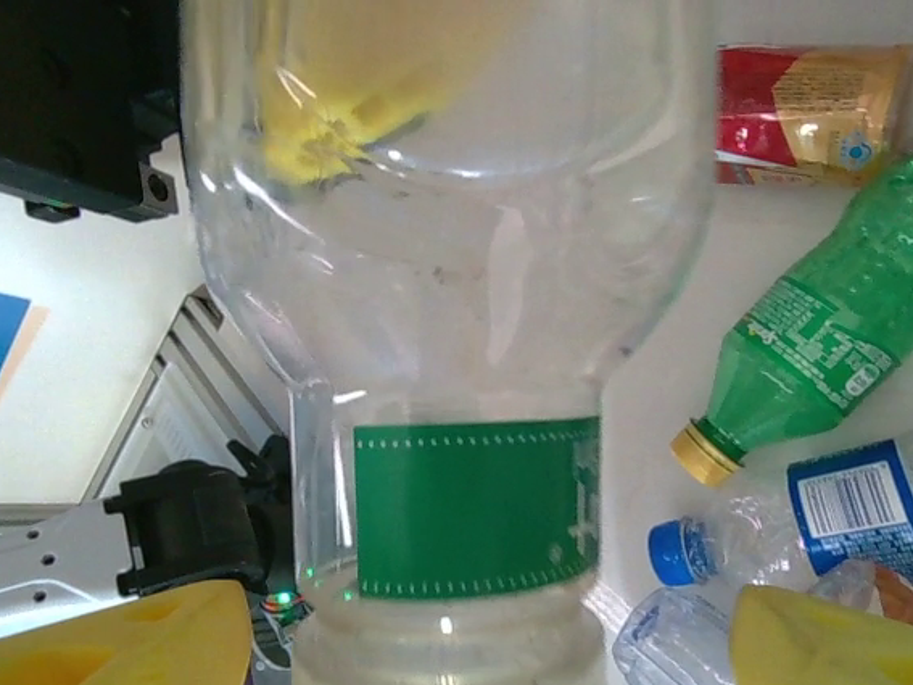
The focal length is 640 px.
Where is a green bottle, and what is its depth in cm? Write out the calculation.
Pixel: (847, 315)
Opposite edges: (803, 257), (901, 362)
Size in pixels = sqrt((901 - 803)^2 + (362 - 257)^2) = 144 px
Physical size: about 5.8 cm
Depth = focal length * physical size / size in pixels = 640 * 5.8 / 144 = 25.8 cm
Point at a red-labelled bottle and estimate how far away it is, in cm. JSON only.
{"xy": [807, 105], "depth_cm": 26.9}
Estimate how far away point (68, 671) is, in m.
0.072
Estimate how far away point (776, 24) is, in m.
0.339
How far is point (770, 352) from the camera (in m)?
0.263
